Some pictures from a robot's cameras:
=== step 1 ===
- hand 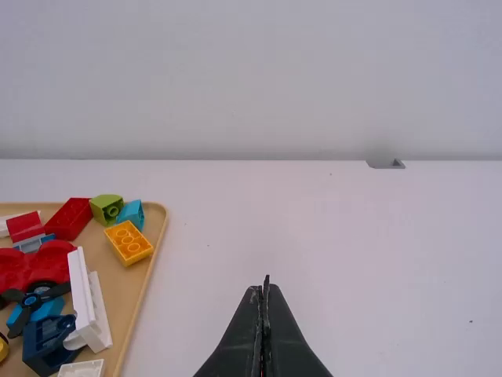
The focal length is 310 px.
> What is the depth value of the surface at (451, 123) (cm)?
56.8
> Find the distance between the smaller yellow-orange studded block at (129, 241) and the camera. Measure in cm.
35.0
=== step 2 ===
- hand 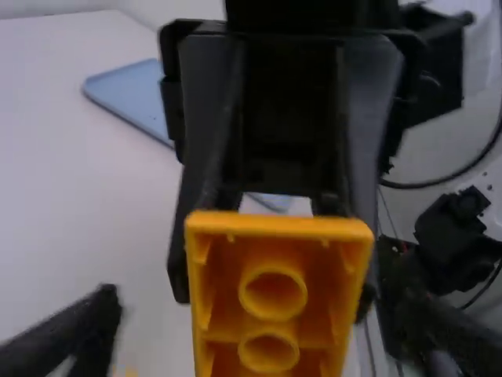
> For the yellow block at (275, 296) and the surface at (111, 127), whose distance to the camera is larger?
surface at (111, 127)
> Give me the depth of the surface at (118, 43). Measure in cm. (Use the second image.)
64.0
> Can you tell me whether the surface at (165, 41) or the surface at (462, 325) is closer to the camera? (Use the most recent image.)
surface at (462, 325)
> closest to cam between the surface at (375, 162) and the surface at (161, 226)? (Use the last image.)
surface at (375, 162)
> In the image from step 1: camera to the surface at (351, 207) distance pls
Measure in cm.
44.5
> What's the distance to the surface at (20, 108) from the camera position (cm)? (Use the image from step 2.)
37.0
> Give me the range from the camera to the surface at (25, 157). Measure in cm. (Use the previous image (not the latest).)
56.9
